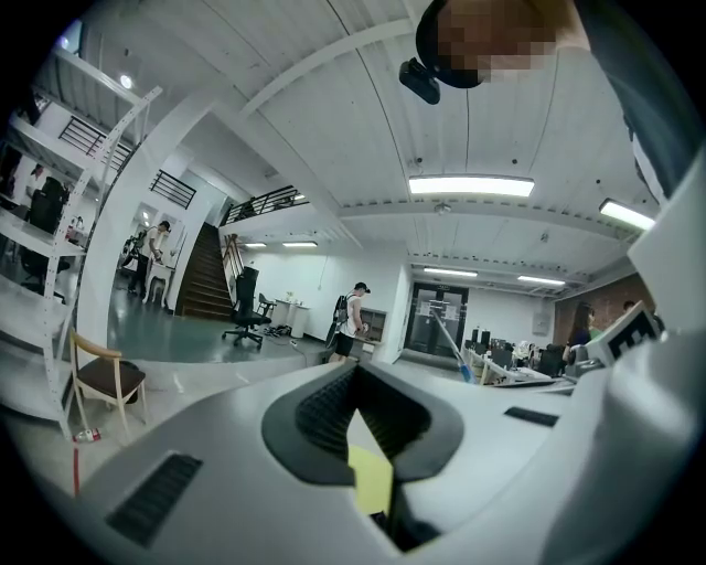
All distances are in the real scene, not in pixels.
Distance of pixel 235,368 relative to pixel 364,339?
Around 213 centimetres.

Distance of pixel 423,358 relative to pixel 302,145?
Around 553 centimetres.

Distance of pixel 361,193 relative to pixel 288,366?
Around 268 centimetres.

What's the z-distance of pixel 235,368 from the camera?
Around 146 centimetres.

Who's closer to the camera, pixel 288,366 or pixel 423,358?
Pixel 288,366.

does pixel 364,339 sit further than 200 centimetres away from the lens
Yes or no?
Yes.

